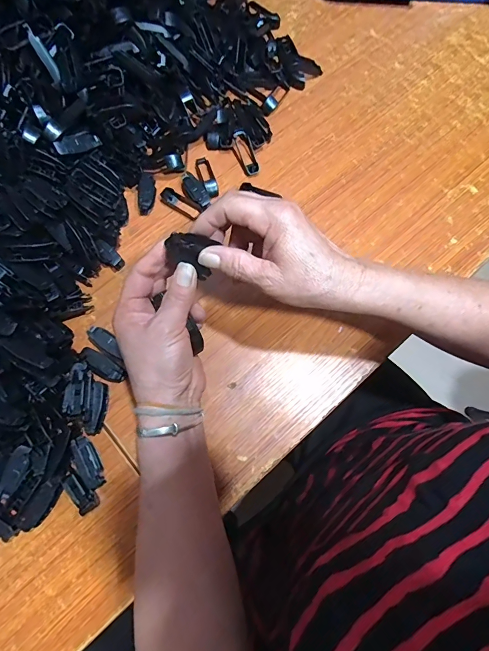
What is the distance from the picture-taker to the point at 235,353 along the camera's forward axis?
39.0 cm

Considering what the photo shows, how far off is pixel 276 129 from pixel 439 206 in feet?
0.719

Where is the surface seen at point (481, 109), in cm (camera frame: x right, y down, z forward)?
(30.2, -27.6, 46.9)

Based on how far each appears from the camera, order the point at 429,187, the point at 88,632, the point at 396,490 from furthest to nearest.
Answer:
the point at 429,187 → the point at 88,632 → the point at 396,490

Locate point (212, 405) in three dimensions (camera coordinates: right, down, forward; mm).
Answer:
(-33, 81, 374)

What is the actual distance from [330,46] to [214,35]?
0.163 meters

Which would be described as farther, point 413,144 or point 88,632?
point 413,144

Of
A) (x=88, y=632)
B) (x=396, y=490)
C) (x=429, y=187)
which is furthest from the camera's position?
(x=429, y=187)

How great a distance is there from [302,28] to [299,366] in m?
0.474

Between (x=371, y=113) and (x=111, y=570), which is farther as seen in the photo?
(x=371, y=113)

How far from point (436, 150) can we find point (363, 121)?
9.7 centimetres

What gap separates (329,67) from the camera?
0.492 m

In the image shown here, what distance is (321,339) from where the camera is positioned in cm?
39.4

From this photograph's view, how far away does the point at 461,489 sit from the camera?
9.05 inches

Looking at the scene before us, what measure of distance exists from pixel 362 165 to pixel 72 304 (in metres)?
0.376

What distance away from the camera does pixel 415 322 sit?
29.6cm

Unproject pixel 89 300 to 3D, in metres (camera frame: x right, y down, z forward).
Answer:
(-0.168, -0.027, 0.399)

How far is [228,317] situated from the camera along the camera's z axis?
401 millimetres

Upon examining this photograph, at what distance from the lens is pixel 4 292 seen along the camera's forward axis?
1.139ft

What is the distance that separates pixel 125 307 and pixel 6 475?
0.197 meters

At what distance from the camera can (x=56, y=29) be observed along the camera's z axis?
362mm

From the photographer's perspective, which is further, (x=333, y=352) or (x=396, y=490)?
(x=333, y=352)

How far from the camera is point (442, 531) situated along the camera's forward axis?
22.3cm
